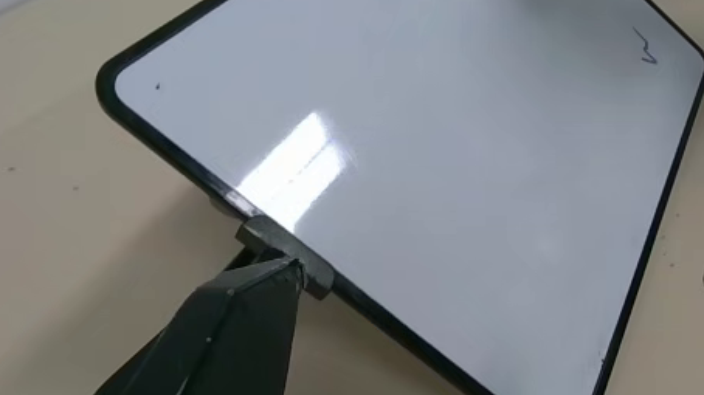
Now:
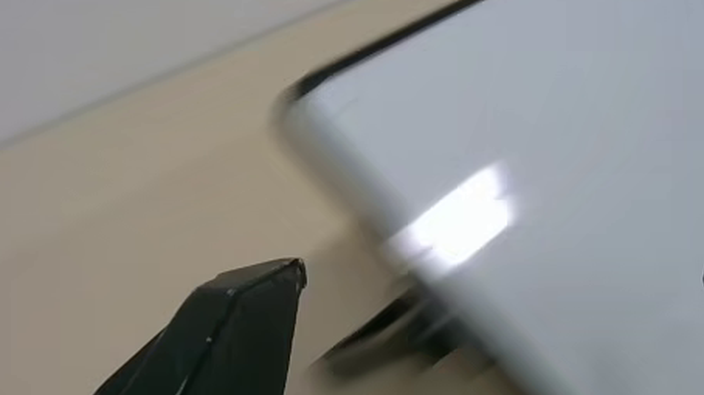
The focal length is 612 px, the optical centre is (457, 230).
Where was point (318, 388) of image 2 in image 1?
hidden
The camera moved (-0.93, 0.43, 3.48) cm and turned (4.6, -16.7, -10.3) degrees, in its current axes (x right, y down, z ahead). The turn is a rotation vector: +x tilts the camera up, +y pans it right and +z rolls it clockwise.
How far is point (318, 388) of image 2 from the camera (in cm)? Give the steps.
In image 1: hidden, so can't triangulate
Depth ≈ 23.6 cm
